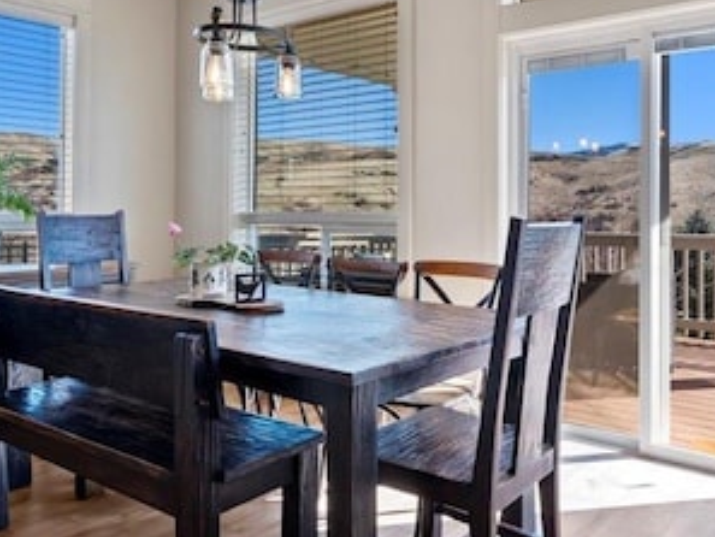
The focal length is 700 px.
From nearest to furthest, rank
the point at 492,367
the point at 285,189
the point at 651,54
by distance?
1. the point at 492,367
2. the point at 651,54
3. the point at 285,189

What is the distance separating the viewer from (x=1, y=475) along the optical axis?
103 inches

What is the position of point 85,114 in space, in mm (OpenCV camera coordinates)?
(-1761, -1033, 4785)

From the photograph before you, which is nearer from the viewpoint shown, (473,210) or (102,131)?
(473,210)

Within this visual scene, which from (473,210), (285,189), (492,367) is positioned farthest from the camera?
(285,189)

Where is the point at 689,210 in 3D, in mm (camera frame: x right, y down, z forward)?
(1459, -253, 2913)

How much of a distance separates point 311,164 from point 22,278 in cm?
172

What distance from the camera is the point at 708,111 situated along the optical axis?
9.29 ft

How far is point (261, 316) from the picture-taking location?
7.78 ft

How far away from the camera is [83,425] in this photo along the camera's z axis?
2.26m

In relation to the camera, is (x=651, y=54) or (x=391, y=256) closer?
(x=651, y=54)

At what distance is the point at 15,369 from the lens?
2.96 meters

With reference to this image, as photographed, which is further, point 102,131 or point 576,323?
point 102,131

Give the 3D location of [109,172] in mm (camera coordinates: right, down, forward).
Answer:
(-1647, -671, 4935)

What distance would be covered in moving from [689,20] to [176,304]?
93.5 inches

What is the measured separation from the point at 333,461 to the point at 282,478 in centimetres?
43

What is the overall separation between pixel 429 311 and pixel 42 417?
1260mm

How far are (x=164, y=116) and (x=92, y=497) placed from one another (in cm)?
302

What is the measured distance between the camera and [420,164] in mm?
3759

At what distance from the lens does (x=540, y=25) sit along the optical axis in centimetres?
318

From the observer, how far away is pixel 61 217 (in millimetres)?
3186

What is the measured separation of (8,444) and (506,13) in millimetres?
2719

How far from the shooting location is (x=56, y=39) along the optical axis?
470 cm
